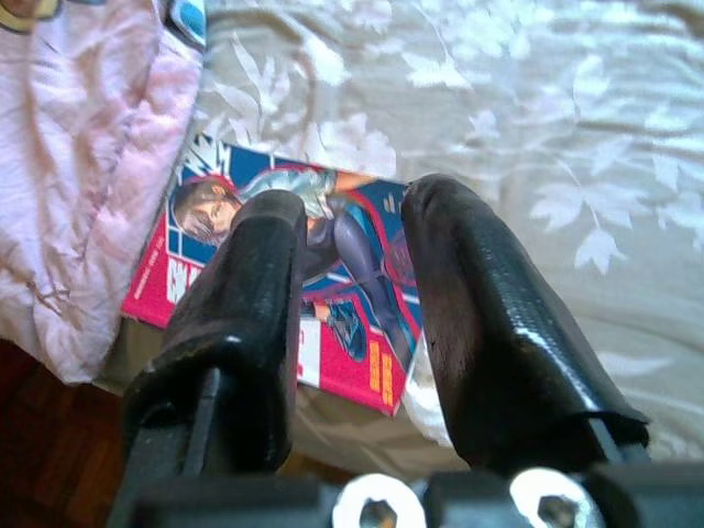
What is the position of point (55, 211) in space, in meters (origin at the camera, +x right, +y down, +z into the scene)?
(-0.201, -0.033, 0.301)

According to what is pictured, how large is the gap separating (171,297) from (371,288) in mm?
127

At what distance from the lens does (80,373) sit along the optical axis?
0.280 m

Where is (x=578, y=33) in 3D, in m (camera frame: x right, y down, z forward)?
(0.163, -0.162, 0.313)

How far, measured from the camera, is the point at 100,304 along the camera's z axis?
0.924 feet

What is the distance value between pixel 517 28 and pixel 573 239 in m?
0.167

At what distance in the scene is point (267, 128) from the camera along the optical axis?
0.319 meters

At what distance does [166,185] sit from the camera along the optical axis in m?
0.302

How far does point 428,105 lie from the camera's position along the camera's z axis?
12.20 inches

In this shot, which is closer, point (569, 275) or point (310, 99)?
point (569, 275)

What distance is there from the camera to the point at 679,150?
276mm

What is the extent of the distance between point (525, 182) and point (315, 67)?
0.574 feet

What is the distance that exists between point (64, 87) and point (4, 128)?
5.1 cm

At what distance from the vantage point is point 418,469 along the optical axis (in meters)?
0.253

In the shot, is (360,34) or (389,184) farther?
(360,34)

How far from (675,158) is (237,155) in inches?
11.13

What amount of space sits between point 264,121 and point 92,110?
0.120m

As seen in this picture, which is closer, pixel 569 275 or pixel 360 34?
pixel 569 275

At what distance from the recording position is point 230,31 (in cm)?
35.3

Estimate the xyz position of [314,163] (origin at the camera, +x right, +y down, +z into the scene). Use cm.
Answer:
(-2.5, -6.6, 30.3)

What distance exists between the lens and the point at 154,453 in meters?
0.063
